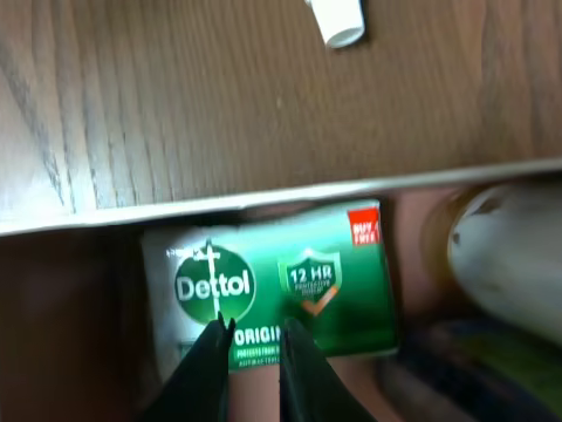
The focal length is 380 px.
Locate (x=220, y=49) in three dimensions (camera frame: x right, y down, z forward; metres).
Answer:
(-0.026, -0.068, 0.158)

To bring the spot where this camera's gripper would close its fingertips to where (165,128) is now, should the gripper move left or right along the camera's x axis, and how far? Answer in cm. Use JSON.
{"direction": "left", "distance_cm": 4.1}

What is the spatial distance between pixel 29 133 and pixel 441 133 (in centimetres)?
17.4

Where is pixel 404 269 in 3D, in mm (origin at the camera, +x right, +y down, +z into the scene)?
(51, 24, 162)

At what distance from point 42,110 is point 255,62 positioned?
9.2cm

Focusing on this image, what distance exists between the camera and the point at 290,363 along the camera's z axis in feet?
0.236

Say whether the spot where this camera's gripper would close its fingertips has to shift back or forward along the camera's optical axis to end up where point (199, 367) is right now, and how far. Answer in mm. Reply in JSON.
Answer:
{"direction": "back", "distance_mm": 26}

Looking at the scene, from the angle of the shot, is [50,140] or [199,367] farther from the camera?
[50,140]

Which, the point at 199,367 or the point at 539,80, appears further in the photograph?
the point at 539,80

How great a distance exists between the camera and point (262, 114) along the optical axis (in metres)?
0.159

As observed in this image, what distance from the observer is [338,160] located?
0.531 feet

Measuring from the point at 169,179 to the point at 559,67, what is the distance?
0.173 metres

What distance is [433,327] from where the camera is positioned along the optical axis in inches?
6.15

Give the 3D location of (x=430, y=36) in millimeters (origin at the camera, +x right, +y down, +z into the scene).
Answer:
(63, -74, 166)

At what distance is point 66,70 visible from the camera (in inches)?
6.02

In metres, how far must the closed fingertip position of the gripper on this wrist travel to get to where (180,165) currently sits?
0.089

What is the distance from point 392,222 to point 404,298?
0.032m

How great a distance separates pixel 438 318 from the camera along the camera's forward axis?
163mm

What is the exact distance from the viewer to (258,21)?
15.9cm

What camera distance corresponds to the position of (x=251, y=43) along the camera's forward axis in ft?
0.522

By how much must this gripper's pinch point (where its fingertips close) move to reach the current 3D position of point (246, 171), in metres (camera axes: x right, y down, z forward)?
(-0.007, -0.051, 0.064)

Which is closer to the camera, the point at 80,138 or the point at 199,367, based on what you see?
the point at 199,367

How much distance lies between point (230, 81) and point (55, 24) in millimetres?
78

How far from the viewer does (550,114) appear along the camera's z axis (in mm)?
170

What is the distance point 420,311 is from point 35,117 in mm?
181
